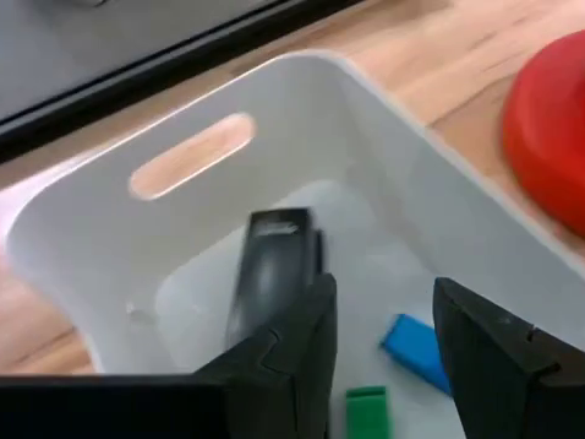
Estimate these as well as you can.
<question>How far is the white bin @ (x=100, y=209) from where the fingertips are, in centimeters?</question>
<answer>11.4 centimeters</answer>
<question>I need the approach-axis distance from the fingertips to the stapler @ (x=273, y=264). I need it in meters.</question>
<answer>0.047 meters</answer>
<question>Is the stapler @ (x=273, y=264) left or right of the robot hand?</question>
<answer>left</answer>
